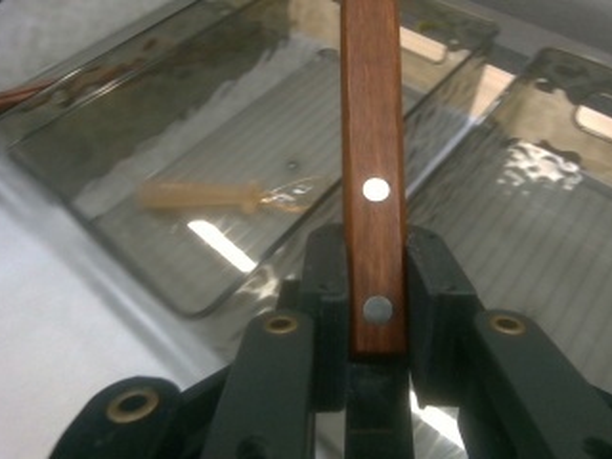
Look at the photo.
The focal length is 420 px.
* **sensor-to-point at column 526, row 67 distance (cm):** 24.3
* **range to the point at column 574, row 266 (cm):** 24.4
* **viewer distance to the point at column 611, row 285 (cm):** 23.5
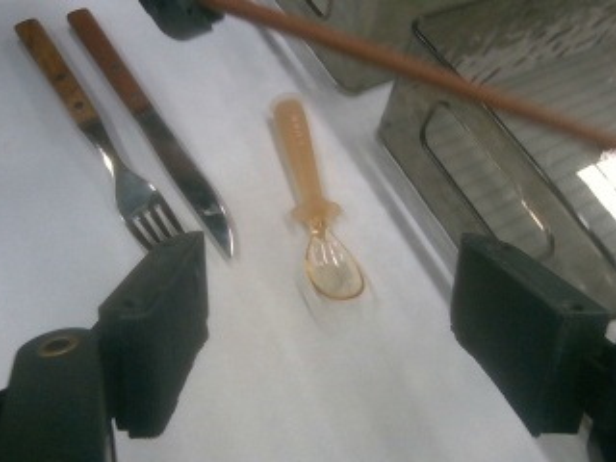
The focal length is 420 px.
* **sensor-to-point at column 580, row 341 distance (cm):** 6.9
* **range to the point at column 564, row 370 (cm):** 7.1
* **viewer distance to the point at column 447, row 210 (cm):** 22.4
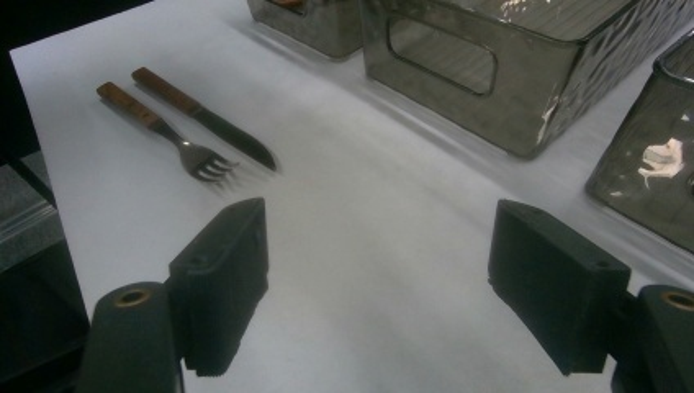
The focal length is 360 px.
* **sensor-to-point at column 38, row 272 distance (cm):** 28.4
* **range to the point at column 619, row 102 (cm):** 23.7
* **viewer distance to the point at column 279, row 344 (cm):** 16.5
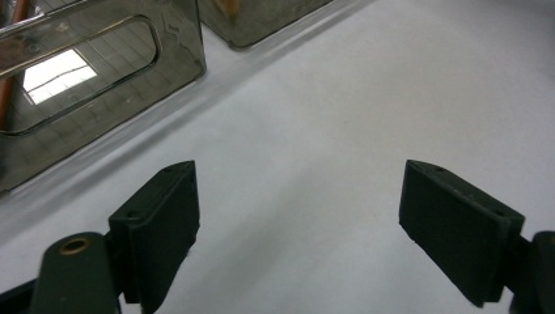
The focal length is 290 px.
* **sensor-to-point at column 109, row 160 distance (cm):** 16.4
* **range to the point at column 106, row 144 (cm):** 16.8
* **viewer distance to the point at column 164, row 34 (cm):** 15.4
